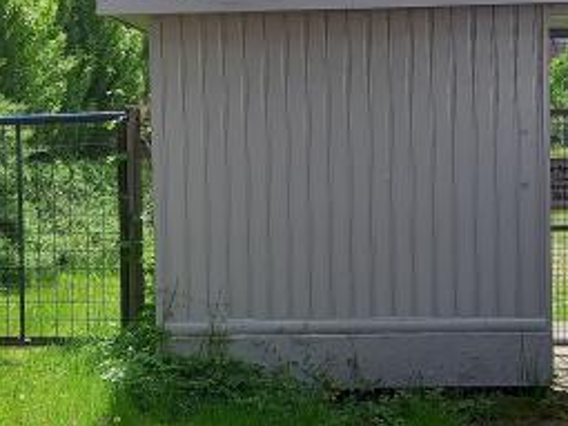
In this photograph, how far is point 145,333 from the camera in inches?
301

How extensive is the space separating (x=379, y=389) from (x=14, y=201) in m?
4.05

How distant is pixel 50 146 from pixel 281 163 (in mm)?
3567

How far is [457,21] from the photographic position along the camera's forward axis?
7145mm

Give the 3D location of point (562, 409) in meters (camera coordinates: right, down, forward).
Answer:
(1.53, 1.08, 7.07)

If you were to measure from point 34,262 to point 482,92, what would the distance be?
4064mm

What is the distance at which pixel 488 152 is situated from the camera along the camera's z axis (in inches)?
282

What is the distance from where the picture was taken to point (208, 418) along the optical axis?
262 inches

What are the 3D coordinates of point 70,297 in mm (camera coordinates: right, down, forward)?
(-1538, 608, 9301)

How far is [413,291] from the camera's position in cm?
730

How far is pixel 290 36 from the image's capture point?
7.22m

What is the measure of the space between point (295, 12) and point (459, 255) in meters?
1.65

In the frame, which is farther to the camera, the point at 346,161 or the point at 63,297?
the point at 63,297

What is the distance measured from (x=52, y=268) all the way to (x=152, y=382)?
2.63 metres

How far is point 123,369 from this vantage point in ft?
24.3

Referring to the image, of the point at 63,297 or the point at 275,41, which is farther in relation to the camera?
the point at 63,297

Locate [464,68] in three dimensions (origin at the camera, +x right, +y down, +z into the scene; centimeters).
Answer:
(101, -81, 715)

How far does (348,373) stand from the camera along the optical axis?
7.36 m

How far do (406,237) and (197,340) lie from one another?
1337 millimetres

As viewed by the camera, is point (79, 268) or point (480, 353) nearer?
point (480, 353)

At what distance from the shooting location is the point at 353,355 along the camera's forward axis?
289 inches
